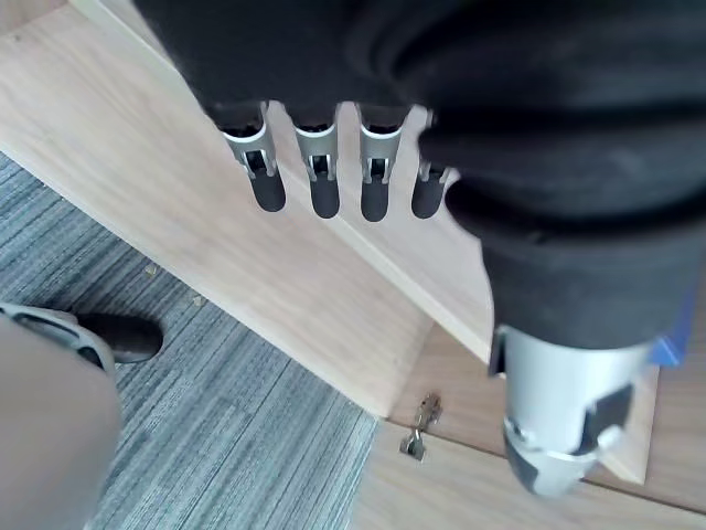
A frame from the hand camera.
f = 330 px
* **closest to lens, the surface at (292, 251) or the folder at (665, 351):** folder at (665, 351)
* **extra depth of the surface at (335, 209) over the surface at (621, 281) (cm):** 14.9
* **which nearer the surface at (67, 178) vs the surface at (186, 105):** surface at (67, 178)
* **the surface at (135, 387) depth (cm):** 51.6
